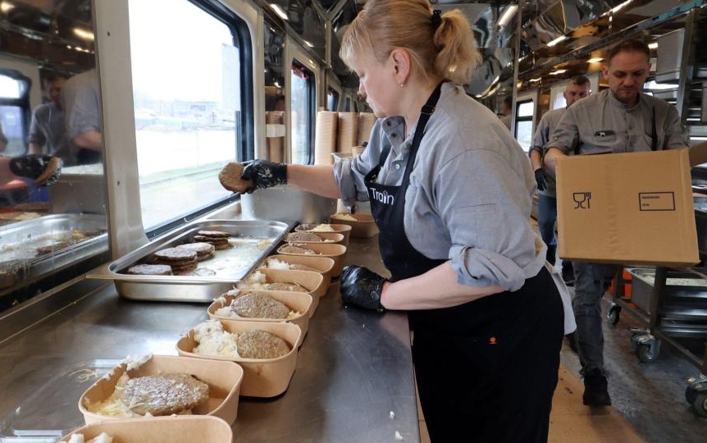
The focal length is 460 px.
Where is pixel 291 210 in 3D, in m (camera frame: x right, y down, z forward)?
(-0.31, -0.06, 2.32)

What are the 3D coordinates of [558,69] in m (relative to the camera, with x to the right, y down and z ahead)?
(2.37, -1.77, 5.26)

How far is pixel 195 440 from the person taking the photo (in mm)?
717

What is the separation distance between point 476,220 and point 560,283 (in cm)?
66

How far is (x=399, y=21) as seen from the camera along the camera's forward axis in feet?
3.83

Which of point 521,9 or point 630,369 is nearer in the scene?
point 630,369

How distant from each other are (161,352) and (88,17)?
42.5 inches

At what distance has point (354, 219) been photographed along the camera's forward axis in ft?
8.16

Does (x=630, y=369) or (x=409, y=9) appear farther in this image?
(x=630, y=369)

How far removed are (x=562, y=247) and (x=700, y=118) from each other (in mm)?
1554

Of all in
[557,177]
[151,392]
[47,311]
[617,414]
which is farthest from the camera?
[617,414]

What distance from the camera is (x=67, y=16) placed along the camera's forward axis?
1375 millimetres

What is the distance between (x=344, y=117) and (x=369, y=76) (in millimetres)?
2534

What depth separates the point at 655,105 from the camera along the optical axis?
262cm

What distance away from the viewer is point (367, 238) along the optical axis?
2.53m

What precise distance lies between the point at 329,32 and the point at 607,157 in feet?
10.8

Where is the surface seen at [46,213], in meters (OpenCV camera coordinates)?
(-0.90, -0.03, 1.37)

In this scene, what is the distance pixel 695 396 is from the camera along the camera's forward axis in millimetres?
2597

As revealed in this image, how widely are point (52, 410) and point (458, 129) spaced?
1022mm

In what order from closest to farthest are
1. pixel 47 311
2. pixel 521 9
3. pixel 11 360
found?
pixel 11 360
pixel 47 311
pixel 521 9

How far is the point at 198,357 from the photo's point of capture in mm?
901

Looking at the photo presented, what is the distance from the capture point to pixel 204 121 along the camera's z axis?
9.54 ft

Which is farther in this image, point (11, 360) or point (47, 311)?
point (47, 311)
